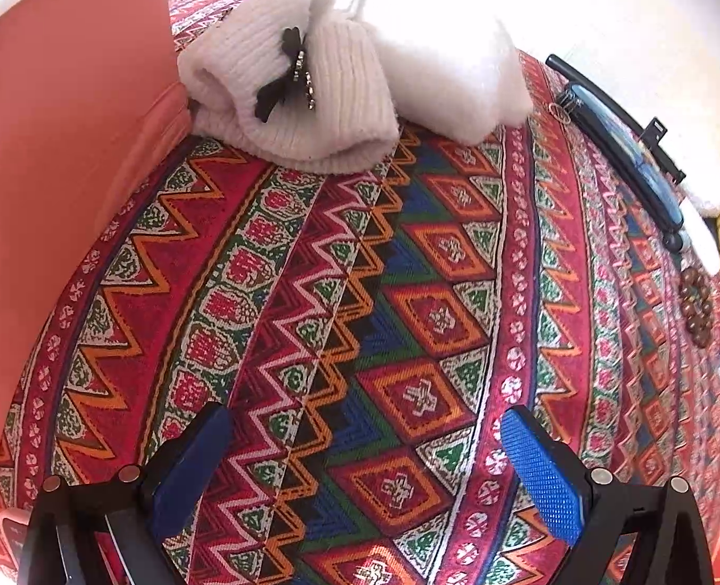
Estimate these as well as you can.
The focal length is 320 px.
Question: distance from the surface at (296, 219) to the surface at (278, 390)? Answer in a sentence.
Answer: The real-world distance between the surface at (296, 219) and the surface at (278, 390) is approximately 6.1 cm.

Question: Which is the more faraway one, the surface at (411, 462) or the surface at (296, 219)? Answer in a sentence.
Answer: Between the surface at (411, 462) and the surface at (296, 219), the one lying at greater depth is the surface at (296, 219).

Question: Straight-line distance, the surface at (411, 462) to the surface at (557, 397)? Answer in a sentence.
Answer: The surface at (411, 462) and the surface at (557, 397) sit about 6.6 cm from each other.

Question: i need the depth for the surface at (185, 217)
Answer in a sentence.
Answer: Measured from the camera, the surface at (185, 217) is 10.6 cm away.

Question: What's the z-distance of the surface at (333, 529) from the camera? Answer in a sentence.
Answer: The surface at (333, 529) appears at a camera distance of 7.8 cm.

Question: Estimate the distance from the camera to the surface at (278, 390). Answer in a sentence.
Answer: The z-distance from the camera to the surface at (278, 390) is 9.2 cm.

